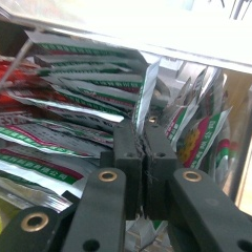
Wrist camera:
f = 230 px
Find the distance between the spot at (123, 86) and the spot at (65, 160). Report lengths in cm. 5.1
Camera distance of the spot at (56, 81)? Report lengths in cm. 14.5
So how far away from us is the spot at (56, 182) in this picture? Report lengths in cm. 9.7
how far away is the spot at (40, 67) from the spot at (56, 182)
Report lengths in cm. 8.3
how far is it the spot at (1, 47) to the spot at (148, 129)
Report lengths in cm. 23.6
Checking: how far is the spot at (1, 47) from my camera right now? Report lengths in cm. 25.5
